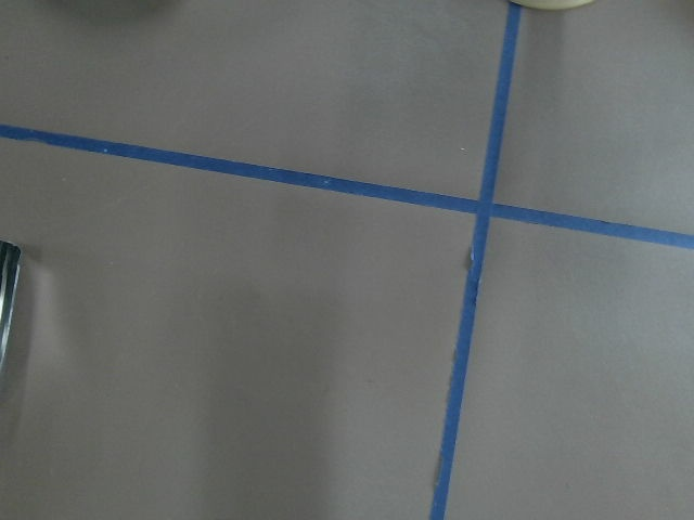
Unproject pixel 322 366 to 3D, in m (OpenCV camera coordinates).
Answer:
(-0.019, 0.080, 0.367)

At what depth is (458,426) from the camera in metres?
0.363

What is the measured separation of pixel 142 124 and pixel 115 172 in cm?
4.2

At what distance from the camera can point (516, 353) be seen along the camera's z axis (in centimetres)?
36.5

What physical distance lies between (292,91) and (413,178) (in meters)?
0.113

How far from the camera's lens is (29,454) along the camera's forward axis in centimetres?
36.8

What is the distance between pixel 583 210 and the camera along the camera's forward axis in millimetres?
369

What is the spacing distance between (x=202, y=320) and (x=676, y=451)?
1.170 feet

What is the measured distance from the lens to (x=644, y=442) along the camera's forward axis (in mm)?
360

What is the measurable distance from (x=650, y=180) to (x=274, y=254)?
282 mm

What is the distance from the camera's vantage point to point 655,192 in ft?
1.209

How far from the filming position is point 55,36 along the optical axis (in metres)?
0.388

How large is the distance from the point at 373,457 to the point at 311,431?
48 millimetres

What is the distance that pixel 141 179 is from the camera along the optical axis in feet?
1.244

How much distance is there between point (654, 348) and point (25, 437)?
466 millimetres

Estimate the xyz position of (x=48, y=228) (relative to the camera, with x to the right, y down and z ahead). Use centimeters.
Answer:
(-22.7, -2.3, 37.9)

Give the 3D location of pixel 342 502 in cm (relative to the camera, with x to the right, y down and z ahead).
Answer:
(-0.5, 17.6, 36.2)

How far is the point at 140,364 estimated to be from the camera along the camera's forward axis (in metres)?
0.371
